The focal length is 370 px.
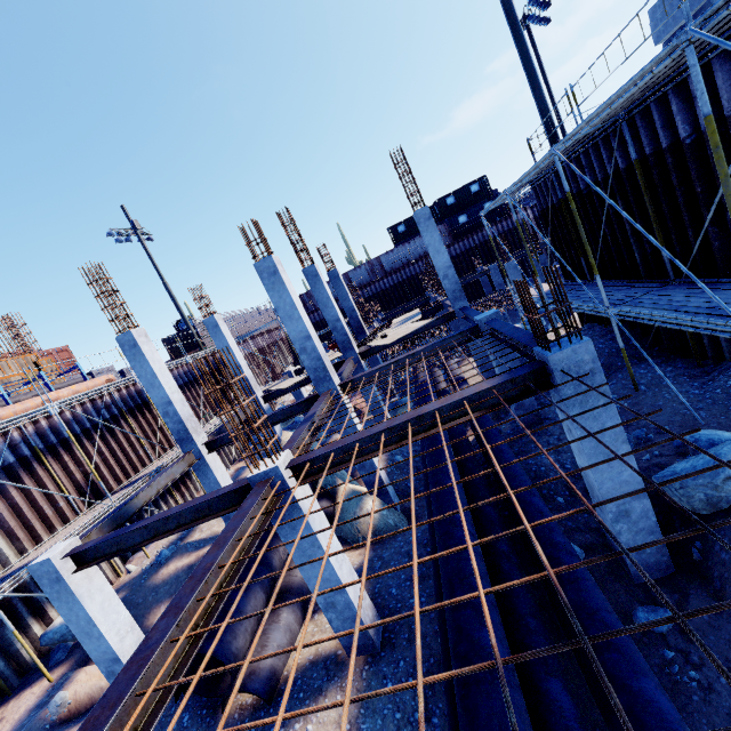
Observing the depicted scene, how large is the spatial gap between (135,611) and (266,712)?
23.8 feet

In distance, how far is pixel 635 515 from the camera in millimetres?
5492

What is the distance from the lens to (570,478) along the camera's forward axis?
26.3 ft

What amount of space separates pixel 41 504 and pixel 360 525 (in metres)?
10.8

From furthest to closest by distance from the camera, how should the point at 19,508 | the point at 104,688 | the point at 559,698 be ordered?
1. the point at 19,508
2. the point at 104,688
3. the point at 559,698

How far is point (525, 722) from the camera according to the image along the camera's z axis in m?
3.41

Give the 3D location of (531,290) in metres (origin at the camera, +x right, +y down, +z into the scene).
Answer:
(7.21, -3.24, 15.85)

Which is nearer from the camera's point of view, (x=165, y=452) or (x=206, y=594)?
(x=206, y=594)

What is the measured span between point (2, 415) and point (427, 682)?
58.0ft

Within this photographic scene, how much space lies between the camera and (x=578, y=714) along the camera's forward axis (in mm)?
3799

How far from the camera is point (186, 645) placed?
3.57 meters

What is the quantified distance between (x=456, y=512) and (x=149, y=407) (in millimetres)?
18983

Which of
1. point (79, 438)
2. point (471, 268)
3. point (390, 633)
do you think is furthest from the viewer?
point (471, 268)

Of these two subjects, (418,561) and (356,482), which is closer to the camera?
(418,561)

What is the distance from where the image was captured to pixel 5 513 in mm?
11289

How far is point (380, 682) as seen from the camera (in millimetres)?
6039

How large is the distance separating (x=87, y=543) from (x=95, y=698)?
4807 mm

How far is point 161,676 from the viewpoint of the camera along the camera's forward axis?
128 inches

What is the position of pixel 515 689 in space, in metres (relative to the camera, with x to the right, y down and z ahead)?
(1.51, 3.26, 3.68)

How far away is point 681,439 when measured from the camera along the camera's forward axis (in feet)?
9.46

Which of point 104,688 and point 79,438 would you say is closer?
point 104,688

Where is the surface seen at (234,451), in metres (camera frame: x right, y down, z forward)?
(-8.36, 5.52, 23.38)

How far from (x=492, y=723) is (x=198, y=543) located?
12.7 metres
